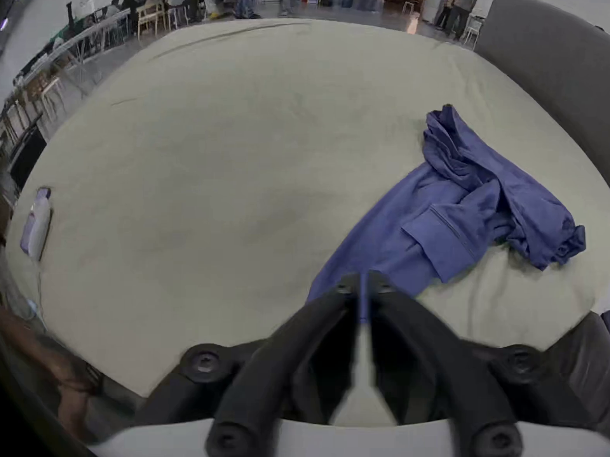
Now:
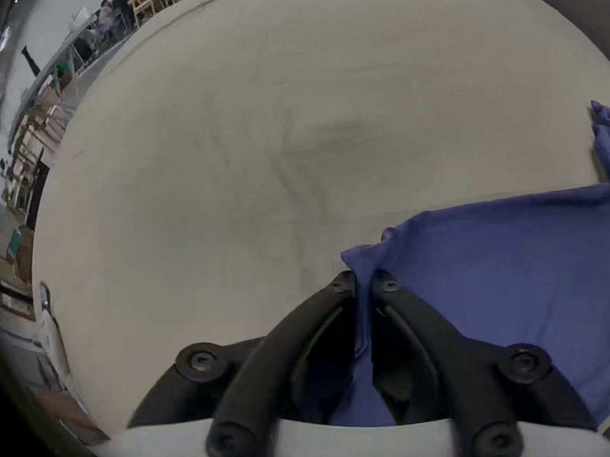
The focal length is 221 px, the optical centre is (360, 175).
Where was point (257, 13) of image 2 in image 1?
[277, 48]
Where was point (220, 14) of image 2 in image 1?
[248, 42]
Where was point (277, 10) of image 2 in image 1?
[291, 48]
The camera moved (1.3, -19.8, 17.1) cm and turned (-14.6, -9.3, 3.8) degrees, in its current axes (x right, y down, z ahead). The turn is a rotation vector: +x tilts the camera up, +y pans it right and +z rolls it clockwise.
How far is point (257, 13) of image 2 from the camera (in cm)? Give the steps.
Same point in image 1: (277, 48)
Lens distortion: too large to triangulate
Depth ≈ 35.6 cm
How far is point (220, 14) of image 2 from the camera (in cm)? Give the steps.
Same point in image 1: (248, 42)
Lens distortion: too large to triangulate
Depth ≈ 38.2 cm
